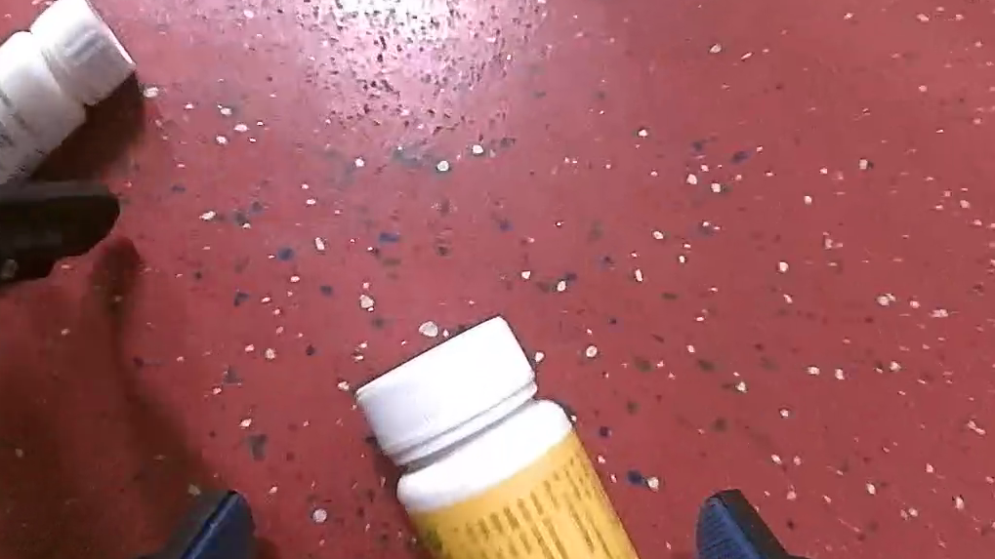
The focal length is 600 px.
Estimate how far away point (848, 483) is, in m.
0.142
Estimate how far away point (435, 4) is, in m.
0.145
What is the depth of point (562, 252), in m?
0.142
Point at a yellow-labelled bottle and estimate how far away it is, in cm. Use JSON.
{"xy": [508, 504], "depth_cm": 10.3}
